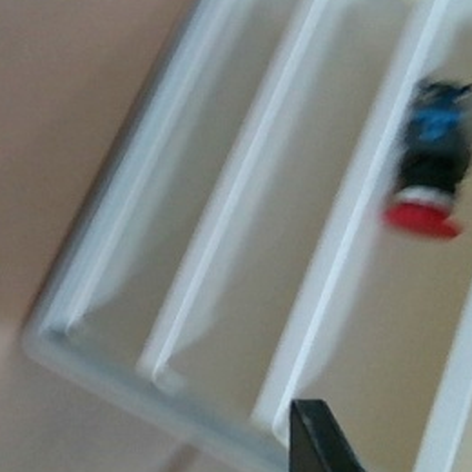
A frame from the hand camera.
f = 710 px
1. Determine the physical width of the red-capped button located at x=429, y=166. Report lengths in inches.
1.3 inches
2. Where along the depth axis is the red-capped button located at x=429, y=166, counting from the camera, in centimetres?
34.9 centimetres
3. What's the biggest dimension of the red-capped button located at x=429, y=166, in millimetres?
81 millimetres
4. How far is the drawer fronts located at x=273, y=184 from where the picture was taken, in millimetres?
379 millimetres
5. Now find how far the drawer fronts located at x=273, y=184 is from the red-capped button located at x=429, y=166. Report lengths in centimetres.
7.9 centimetres
